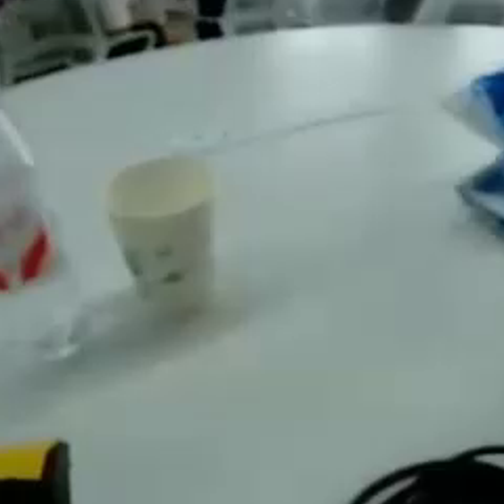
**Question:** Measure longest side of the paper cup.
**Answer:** About 9.4 centimetres.

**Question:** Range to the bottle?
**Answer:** About 17.3 centimetres.

